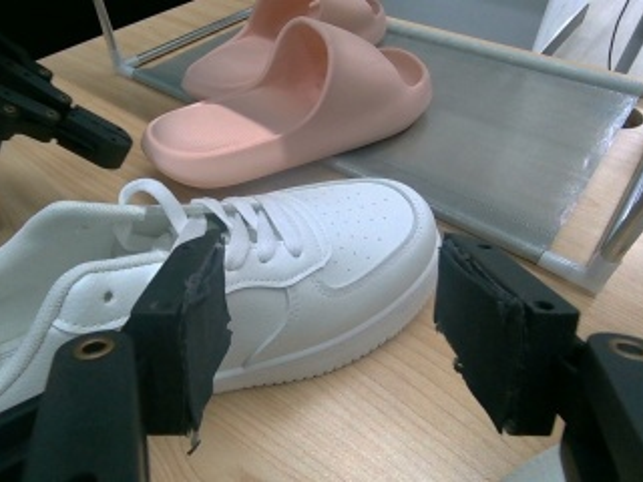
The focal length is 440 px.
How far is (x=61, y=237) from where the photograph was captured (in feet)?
0.614

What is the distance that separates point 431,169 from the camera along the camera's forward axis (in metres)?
0.339

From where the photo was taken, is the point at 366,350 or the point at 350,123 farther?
the point at 350,123

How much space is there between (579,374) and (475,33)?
189.5 cm

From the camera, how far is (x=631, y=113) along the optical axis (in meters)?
0.393

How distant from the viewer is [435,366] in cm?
23.1

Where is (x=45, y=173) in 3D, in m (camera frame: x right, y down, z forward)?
(-0.227, -0.055, 0.344)

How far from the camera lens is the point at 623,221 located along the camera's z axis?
0.230m

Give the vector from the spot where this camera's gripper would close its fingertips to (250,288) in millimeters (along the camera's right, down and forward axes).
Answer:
(-32, 13, 67)

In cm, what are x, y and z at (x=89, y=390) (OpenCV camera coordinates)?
(-3.1, 2.0, 5.7)

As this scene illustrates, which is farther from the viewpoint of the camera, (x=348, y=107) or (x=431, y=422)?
(x=348, y=107)

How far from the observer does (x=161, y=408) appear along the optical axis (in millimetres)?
72

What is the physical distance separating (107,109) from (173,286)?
1.329ft

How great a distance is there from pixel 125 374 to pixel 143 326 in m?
0.011

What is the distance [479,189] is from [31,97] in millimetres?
301

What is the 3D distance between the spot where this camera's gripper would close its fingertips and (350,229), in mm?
100

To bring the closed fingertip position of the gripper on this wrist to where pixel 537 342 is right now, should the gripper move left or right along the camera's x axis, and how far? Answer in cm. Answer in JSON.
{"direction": "right", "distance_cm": 3.3}

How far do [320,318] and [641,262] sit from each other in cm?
21.4

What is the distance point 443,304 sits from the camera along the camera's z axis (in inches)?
3.86

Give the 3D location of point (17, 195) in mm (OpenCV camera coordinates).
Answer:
(-239, -35, 326)

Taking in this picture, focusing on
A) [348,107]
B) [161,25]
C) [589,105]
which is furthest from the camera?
[161,25]

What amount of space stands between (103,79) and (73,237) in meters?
0.338

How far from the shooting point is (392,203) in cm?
23.1

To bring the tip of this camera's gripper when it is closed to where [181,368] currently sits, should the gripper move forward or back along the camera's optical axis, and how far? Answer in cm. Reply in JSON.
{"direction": "back", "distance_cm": 4.2}

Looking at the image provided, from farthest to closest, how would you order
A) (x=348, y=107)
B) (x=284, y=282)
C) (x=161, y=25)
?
1. (x=161, y=25)
2. (x=348, y=107)
3. (x=284, y=282)

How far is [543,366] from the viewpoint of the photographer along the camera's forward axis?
74mm

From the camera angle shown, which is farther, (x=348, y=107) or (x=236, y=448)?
(x=348, y=107)
